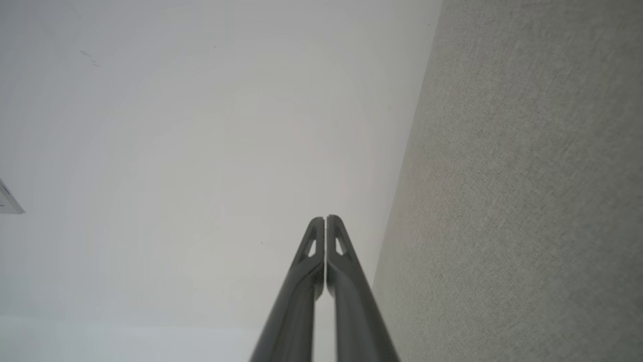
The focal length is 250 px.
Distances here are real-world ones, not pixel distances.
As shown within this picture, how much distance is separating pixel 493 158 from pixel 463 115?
0.196 ft

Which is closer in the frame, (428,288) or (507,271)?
(507,271)

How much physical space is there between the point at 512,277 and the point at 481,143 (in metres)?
0.101

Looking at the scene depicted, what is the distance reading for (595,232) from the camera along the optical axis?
11.4 cm

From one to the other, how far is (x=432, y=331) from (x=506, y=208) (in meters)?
0.173

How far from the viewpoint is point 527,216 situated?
153 mm

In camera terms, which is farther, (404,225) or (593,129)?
(404,225)

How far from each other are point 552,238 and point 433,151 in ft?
0.509

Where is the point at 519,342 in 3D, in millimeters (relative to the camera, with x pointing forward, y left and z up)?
(155, -131, -108)

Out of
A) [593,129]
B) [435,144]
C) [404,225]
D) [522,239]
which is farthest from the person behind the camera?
[404,225]

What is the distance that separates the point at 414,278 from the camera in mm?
316

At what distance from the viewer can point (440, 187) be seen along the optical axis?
257 mm

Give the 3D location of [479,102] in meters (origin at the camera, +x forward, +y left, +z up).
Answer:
(0.201, -0.132, 0.062)

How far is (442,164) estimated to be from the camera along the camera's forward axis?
0.258 metres

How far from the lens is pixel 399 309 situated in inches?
14.72

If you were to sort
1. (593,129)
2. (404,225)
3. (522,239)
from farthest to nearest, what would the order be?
(404,225)
(522,239)
(593,129)

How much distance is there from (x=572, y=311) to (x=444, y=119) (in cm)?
19.0

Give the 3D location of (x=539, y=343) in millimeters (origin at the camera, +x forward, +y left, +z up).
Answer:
(141, -133, -100)

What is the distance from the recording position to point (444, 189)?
249 mm

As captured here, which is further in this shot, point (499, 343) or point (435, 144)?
point (435, 144)

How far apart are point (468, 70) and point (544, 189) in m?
0.130

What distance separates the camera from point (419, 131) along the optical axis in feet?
1.052

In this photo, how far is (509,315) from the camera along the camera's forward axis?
16.4 centimetres
